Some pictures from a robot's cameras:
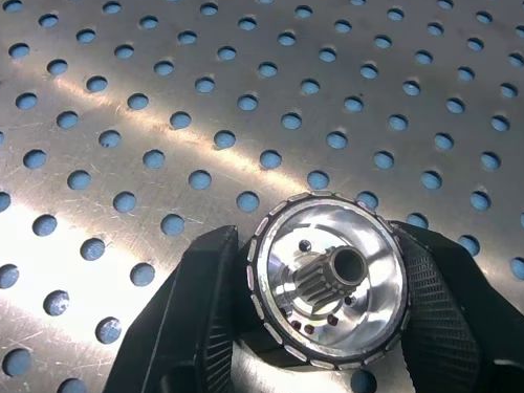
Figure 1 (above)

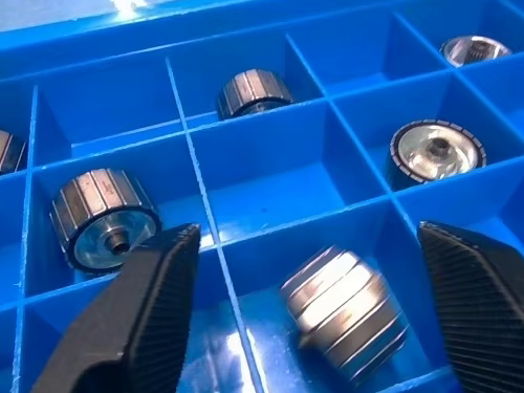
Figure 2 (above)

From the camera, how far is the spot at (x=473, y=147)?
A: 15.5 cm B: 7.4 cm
A
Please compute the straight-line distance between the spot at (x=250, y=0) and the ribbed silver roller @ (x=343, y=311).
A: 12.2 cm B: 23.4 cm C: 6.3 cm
A
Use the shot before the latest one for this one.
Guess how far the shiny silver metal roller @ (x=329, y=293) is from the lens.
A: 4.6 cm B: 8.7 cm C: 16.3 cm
B
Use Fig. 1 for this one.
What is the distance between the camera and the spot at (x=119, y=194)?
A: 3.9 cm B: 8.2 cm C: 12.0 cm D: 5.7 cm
C
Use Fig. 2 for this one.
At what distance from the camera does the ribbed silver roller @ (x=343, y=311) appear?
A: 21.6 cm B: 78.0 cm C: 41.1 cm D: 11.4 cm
D
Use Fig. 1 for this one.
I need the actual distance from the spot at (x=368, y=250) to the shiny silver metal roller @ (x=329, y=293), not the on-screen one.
1.5 cm.
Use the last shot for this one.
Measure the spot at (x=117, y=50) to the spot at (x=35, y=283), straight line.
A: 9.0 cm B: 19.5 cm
A
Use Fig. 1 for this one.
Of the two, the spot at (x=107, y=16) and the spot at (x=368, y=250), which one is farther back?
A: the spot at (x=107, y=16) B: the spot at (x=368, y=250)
A
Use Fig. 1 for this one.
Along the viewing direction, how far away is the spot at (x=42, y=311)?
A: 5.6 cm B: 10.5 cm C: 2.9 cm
B
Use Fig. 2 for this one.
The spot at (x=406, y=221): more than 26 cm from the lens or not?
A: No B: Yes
A
